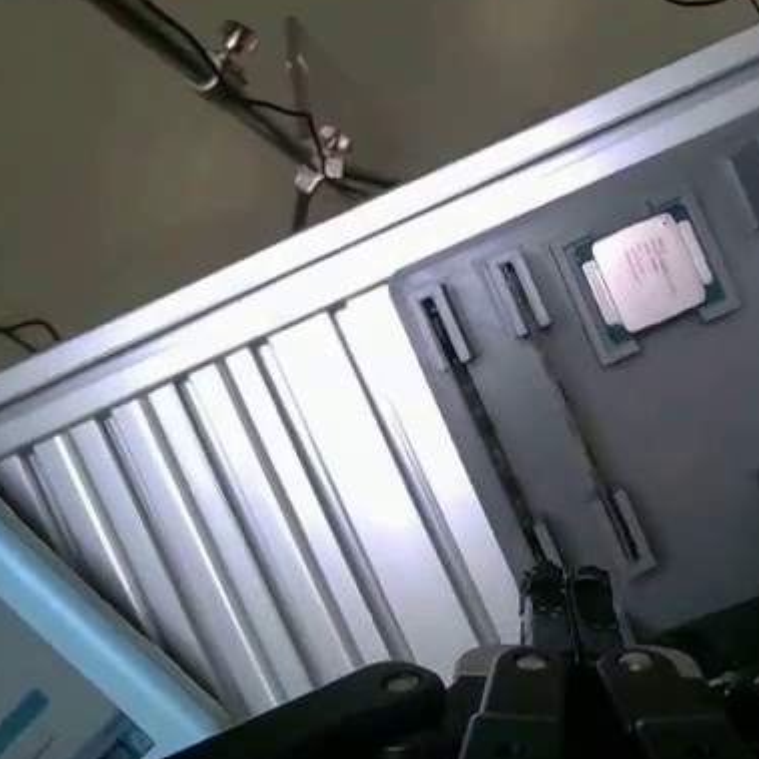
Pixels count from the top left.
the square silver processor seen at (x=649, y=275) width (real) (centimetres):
5.0
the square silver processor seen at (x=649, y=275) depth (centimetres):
33.2
